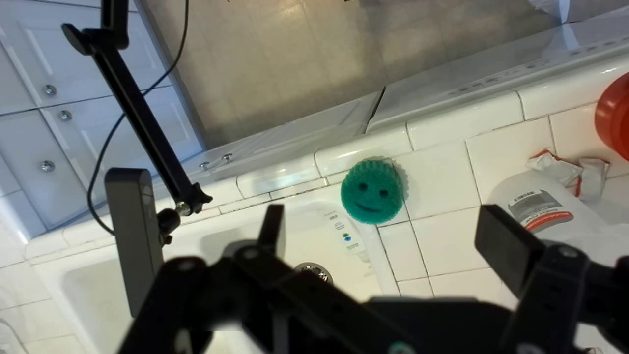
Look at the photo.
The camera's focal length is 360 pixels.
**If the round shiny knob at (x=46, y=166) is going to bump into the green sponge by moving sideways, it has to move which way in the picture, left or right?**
Right.

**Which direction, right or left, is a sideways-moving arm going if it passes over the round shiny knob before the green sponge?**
Right.

